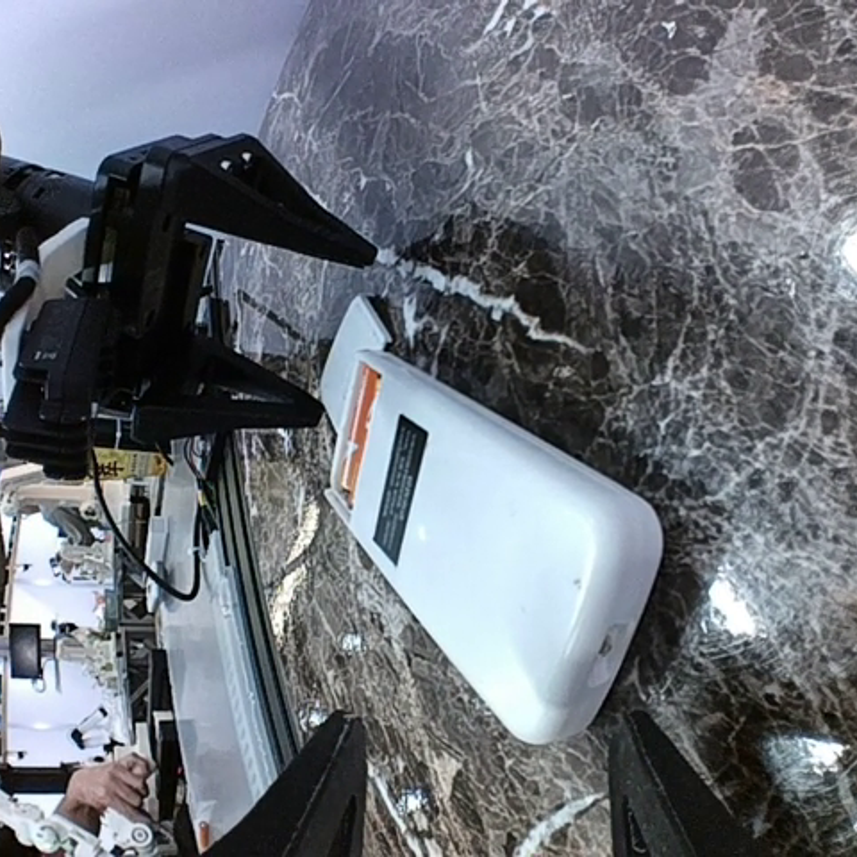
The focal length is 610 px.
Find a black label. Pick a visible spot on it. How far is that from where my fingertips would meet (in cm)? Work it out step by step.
Where the fingertips would meet: at (490, 740), depth ≈ 9.4 cm
Black label: at (407, 450), depth ≈ 15.6 cm
Ahead = object depth - fingertip depth = 15.6 - 9.4 = 6.2 cm
Right of the fingertips ≈ -2.1 cm
Down from the fingertips ≈ -4.7 cm
Straight-line distance = √(ahead² + right² + down²) = √(6.2² + (-2.1)² + (-4.7)²) = 8.1 cm
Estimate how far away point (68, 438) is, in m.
0.131
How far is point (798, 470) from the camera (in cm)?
8.8
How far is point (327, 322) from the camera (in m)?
0.270
